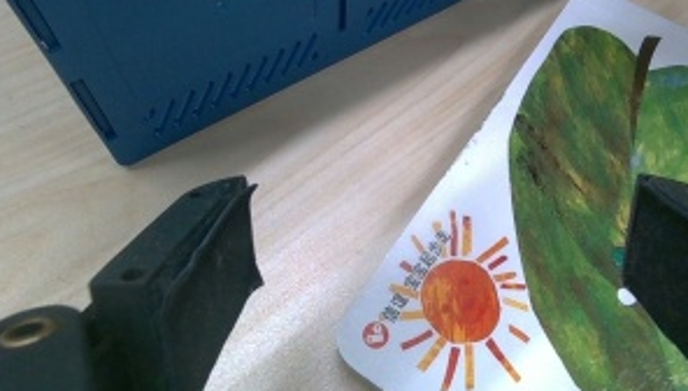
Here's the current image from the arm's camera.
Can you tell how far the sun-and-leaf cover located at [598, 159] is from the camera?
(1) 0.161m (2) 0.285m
(1)
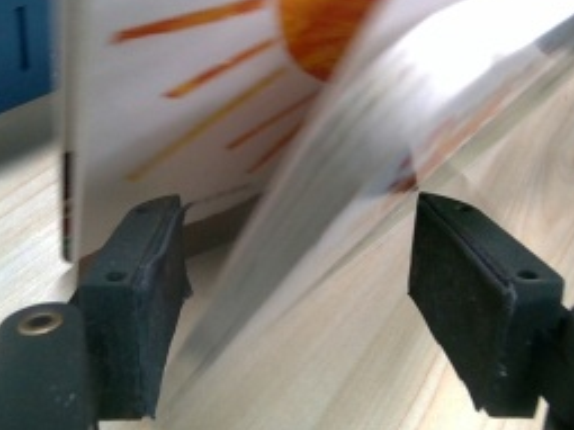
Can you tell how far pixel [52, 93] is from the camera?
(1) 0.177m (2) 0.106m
(1)
